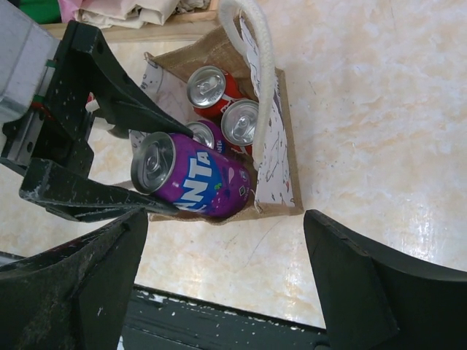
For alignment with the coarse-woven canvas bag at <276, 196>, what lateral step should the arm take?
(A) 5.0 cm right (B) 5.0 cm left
(A) 5.0 cm right
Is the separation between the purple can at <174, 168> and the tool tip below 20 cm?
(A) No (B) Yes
(B) Yes
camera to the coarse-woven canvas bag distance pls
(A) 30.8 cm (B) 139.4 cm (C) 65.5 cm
(A) 30.8 cm
